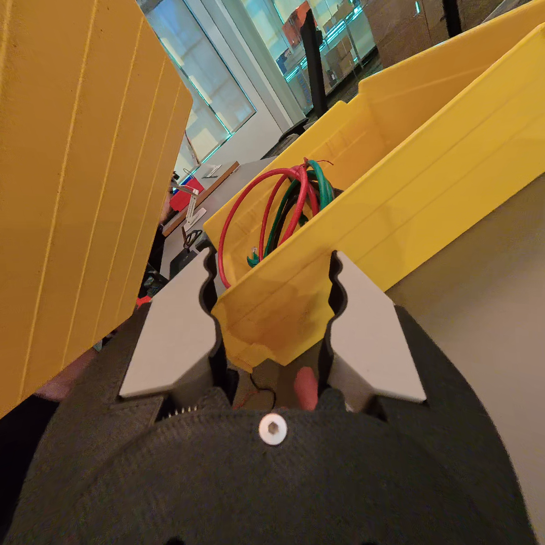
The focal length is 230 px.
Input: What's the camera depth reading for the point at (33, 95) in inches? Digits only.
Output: 4.0
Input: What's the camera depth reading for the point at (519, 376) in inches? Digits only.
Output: 4.5
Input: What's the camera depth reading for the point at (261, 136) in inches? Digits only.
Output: 189.6
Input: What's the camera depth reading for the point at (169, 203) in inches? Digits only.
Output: 72.4
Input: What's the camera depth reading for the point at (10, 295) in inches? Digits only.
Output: 4.8
